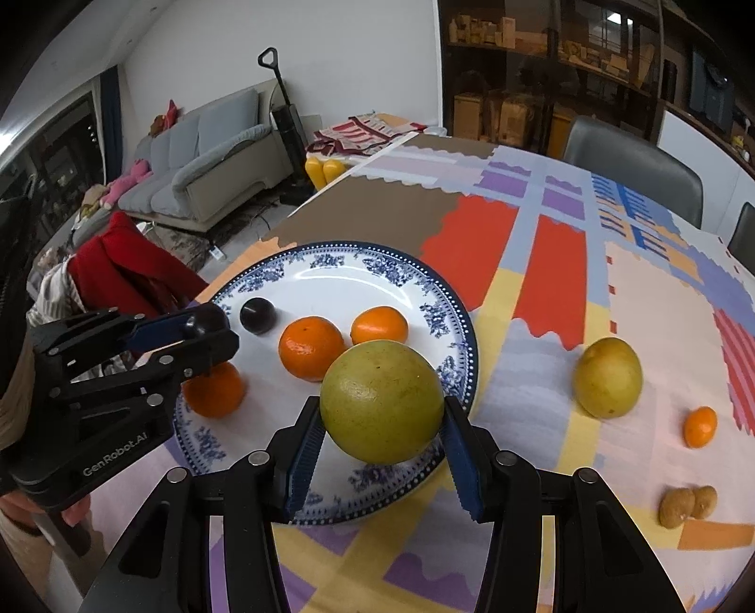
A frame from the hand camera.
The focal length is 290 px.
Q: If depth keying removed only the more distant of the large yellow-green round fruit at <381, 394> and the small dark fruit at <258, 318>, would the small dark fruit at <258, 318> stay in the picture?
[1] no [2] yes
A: [1] no
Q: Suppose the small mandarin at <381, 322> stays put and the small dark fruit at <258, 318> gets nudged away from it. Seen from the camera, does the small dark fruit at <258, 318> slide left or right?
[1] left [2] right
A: [1] left
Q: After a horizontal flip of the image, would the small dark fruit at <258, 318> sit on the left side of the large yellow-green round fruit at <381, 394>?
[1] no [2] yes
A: [1] no
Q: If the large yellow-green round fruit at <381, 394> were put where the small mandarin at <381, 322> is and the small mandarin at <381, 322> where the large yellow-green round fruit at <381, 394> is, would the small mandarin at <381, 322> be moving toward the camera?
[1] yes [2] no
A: [1] yes
